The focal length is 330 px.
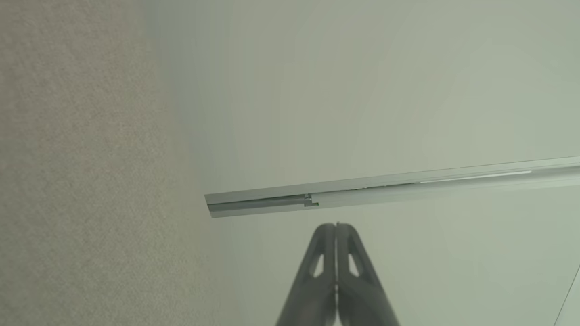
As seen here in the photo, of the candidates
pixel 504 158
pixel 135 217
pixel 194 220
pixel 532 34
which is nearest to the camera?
pixel 135 217

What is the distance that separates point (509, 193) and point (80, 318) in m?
0.648

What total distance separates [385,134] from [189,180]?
31.4 cm

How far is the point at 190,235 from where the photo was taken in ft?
1.221

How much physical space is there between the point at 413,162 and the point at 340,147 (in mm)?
131

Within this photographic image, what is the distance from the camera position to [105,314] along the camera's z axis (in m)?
0.216

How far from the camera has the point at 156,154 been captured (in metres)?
0.325

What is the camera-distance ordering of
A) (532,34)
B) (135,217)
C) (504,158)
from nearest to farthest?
1. (135,217)
2. (532,34)
3. (504,158)

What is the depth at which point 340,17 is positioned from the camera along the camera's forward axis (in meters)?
0.481

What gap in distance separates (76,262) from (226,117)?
1.306 ft

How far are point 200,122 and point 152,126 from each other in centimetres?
27.5

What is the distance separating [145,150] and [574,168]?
67.8cm

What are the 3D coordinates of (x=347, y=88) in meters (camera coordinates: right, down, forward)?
(0.088, -0.113, 0.517)

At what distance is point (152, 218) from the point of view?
0.973 feet

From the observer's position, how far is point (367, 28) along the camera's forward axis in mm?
481

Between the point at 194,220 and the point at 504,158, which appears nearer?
the point at 194,220

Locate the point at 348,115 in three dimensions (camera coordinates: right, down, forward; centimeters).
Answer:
(9.4, -7.6, 53.4)

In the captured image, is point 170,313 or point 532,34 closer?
point 170,313

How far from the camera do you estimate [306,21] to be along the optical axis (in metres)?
0.490

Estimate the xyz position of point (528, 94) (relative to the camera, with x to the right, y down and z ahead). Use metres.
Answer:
(0.374, -0.112, 0.488)

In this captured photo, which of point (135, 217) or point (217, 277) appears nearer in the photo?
point (135, 217)

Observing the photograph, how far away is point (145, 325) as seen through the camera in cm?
25.4

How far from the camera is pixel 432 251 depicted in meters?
0.644
